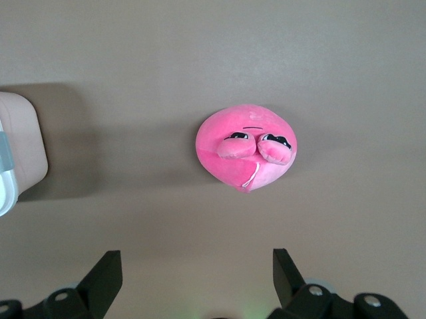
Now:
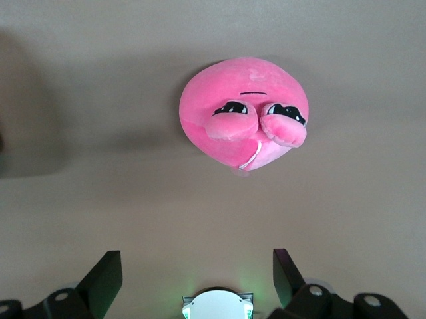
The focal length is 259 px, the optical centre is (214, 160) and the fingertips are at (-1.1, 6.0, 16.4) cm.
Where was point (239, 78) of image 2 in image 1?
[242, 117]
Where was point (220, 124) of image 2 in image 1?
[228, 145]
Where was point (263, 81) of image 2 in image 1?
[260, 120]
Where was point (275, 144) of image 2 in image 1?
[269, 165]
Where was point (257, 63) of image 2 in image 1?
[255, 108]
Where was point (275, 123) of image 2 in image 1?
[268, 146]
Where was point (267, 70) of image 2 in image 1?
[263, 113]
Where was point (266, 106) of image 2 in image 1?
[262, 135]
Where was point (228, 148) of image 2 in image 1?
[233, 168]
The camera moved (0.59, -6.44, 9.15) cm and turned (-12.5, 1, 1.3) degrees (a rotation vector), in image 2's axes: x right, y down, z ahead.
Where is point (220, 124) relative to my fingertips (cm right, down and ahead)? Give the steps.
In image 1: (228, 145)
Lens distortion: small
With the camera's turn undone = (228, 145) rotated by (12.5, -1, -1.3) degrees = (223, 86)
Disparity in y = 86 - 124 = -38 px
Pixels from centre = 86 - 160 = -74 px
Depth = (focal length × move down - pixels from centre × move ahead) / disparity = (259 × (-6.44) - (-74) × 9.15) / (-38) = (-1667.96 - (-677.1)) / (-38) = -990.86 / (-38) = 26.1 cm
Right of the camera = (x - centre x) × depth / focal length = (220 - 214) × 26.1 / 259 = 0.6 cm
Down from the camera = (y - centre y) × depth / focal length = (124 - 160) × 26.1 / 259 = -3.6 cm
Offset = (right, down, depth) - fingertips = (0.6, -3.6, 26.1) - (-1.1, 6.0, 16.4) = (1.7, -9.6, 9.7) cm
Between the fingers? no
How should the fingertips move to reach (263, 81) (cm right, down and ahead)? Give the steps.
In image 1: (260, 120)
Lens distortion: small
With the camera's turn undone = (260, 120) rotated by (12.5, -1, -1.3) degrees = (256, 58)
Disparity in y = 58 - 81 = -23 px
Pixels from centre = 58 - 160 = -102 px
Depth = (focal length × move down - pixels from centre × move ahead) / disparity = (259 × (-6.44) - (-102) × 9.15) / (-23) = (-1667.96 - (-933.3)) / (-23) = -734.66 / (-23) = 31.9 cm
Right of the camera = (x - centre x) × depth / focal length = (263 - 214) × 31.9 / 259 = 6.0 cm
Down from the camera = (y - centre y) × depth / focal length = (81 - 160) × 31.9 / 259 = -9.7 cm
Offset = (right, down, depth) - fingertips = (6.0, -9.7, 31.9) - (-1.1, 6.0, 16.4) = (7.1, -15.7, 15.5) cm
Between the fingers? no
